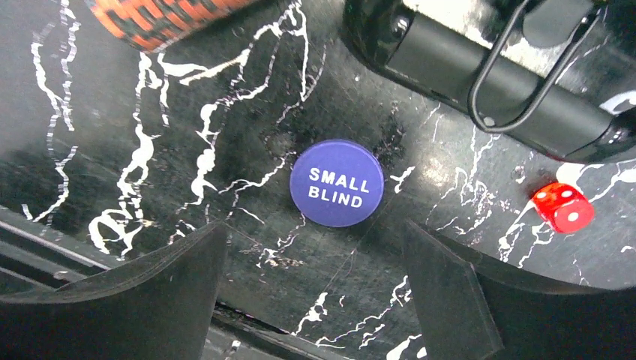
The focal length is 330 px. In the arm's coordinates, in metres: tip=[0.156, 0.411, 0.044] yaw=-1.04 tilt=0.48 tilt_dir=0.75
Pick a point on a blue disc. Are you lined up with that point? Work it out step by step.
Blue disc: pixel (336, 182)
Going straight down, the gripper lands at: (308, 199)
Offset right in the image: about 0.014 m
Offset up in the image: about 0.010 m
Image right, in the arm's axes = (cos(yaw), sin(yaw)) = (cos(-1.04), sin(-1.04)) = (0.506, -0.862)
Image up, in the arm's axes = (-sin(yaw), cos(yaw)) = (0.862, 0.506)
Move = offset right * image right + offset up * image up = 0.014 * (0.506, -0.862) + 0.010 * (0.862, 0.506) = (0.016, -0.007) m
Goal = tip + move = (0.156, 0.411) + (0.016, -0.007) = (0.172, 0.404) m
Length of the move = sqrt(0.016^2 + (-0.007)^2) = 0.017 m
Lined up (within 0.02 m)? 0.017 < 0.02, so yes
